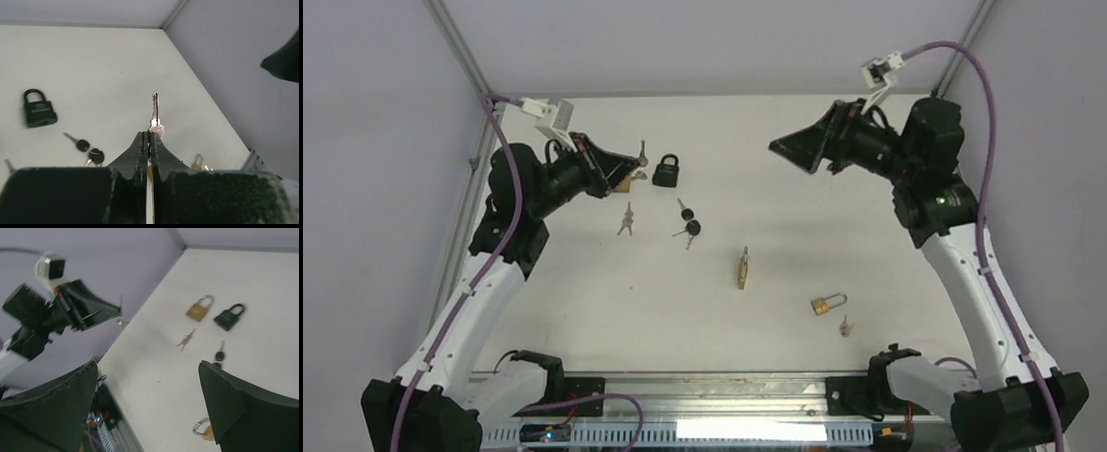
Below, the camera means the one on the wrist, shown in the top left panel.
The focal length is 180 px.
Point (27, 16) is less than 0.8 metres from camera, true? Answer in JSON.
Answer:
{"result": true}
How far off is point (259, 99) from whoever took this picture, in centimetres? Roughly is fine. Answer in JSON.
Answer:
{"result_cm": 75}
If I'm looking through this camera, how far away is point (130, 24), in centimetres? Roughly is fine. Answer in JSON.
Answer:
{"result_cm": 77}
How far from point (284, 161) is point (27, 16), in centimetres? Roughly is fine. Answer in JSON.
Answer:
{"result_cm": 104}
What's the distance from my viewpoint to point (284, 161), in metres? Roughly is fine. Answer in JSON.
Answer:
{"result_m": 0.76}
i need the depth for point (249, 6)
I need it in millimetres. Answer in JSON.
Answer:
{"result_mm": 676}
